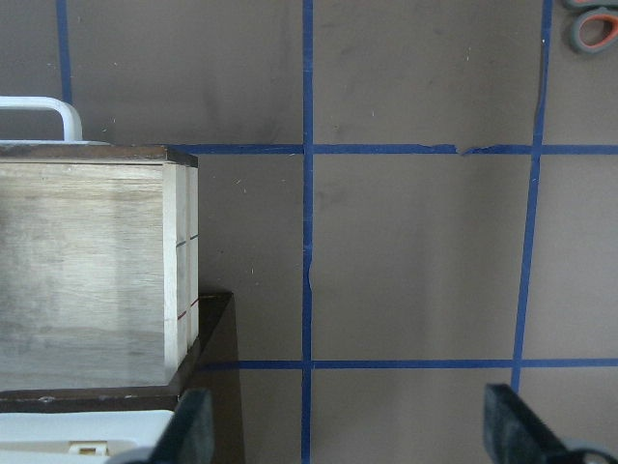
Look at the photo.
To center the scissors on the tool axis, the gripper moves 25.0 cm right and 21.2 cm up.
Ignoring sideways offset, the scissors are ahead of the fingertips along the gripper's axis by 30.3 cm.
